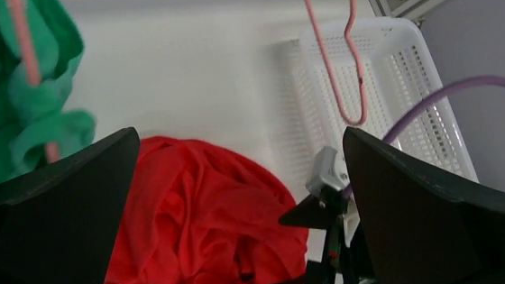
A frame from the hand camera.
Q: Suppose a half-photo thumbnail must exclude the part of the green cloth near <5, 119>. Which half, right or left, should it show?
A: right
Q: Compared with the left side of the image, does the right side show less or more of the green cloth near <5, 119>?
A: less
